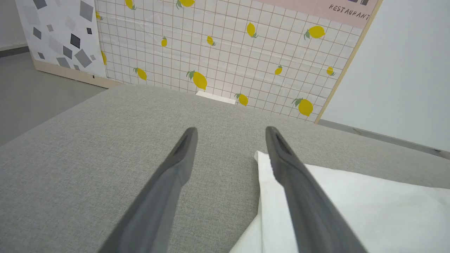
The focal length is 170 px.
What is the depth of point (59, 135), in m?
0.257
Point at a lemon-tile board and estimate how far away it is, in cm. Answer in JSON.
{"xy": [258, 52], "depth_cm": 82.4}
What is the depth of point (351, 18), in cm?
69.4
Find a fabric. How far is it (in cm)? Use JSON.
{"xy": [78, 164], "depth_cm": 22.2}
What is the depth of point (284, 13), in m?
0.728
